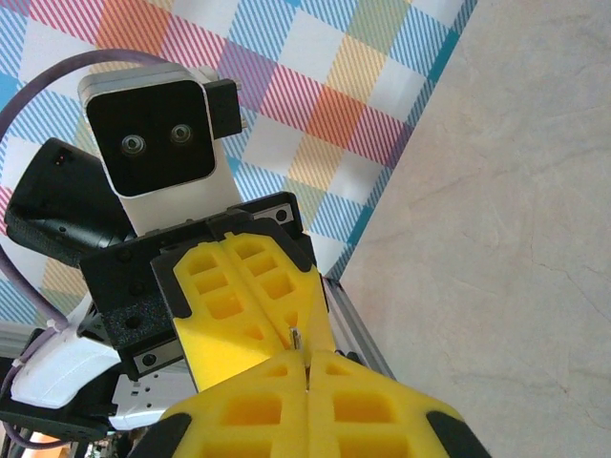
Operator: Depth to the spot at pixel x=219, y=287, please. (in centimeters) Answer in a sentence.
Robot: I'd estimate 12.9cm.
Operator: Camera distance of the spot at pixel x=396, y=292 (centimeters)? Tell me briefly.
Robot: Roughly 56.1cm from the viewpoint.
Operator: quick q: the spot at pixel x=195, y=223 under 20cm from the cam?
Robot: yes
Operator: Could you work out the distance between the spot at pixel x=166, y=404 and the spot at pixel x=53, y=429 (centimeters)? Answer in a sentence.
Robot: That's roughly 11.4cm.
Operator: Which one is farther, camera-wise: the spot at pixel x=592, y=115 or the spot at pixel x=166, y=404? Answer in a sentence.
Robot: The more distant is the spot at pixel x=166, y=404.
